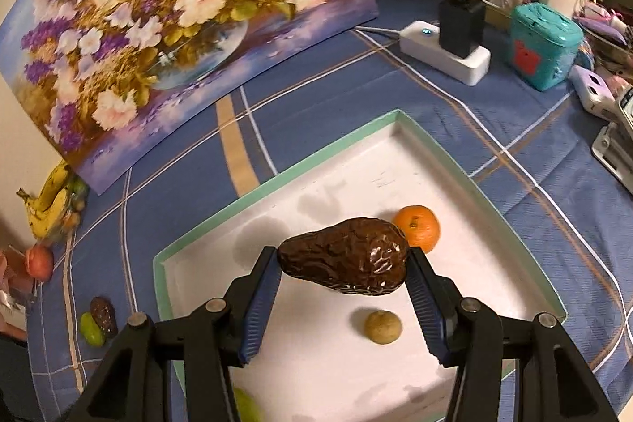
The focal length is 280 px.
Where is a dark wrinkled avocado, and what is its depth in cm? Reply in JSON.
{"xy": [357, 255], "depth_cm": 10.2}
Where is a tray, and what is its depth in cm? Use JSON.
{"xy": [330, 390], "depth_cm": 16.8}
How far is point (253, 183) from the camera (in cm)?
27.5
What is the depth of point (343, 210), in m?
0.243
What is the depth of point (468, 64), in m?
0.267
